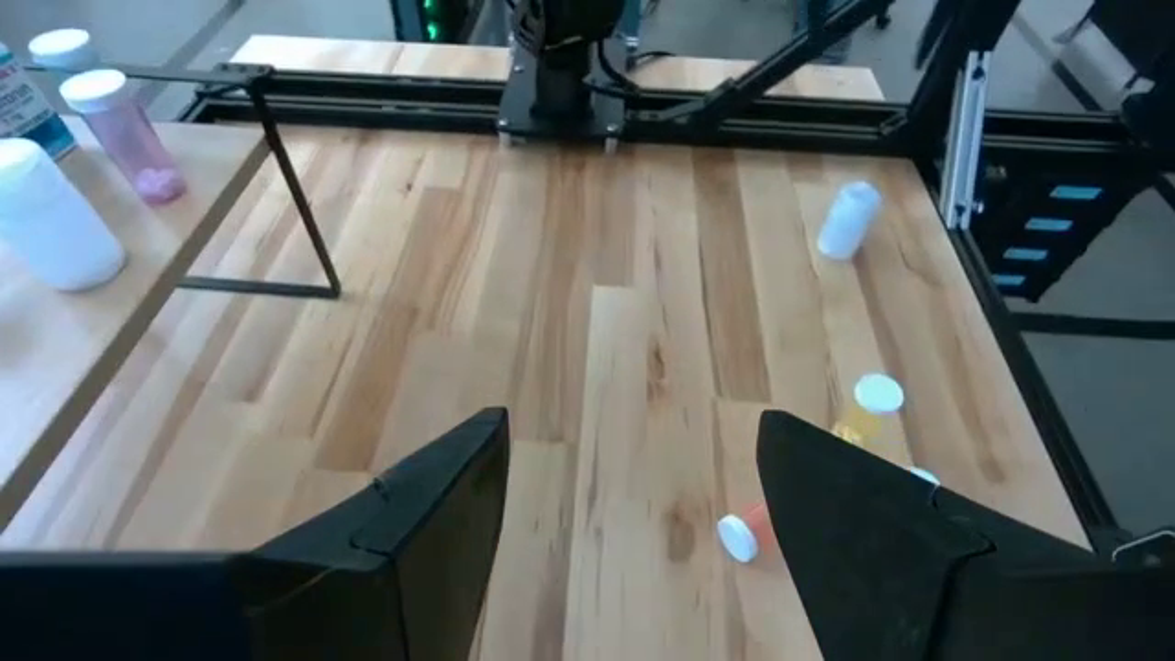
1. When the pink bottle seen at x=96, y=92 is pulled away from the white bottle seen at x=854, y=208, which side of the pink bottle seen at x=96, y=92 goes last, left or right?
Right
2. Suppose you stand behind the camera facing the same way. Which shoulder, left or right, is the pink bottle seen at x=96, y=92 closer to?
Left
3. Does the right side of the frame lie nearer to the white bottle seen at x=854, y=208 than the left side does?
Yes
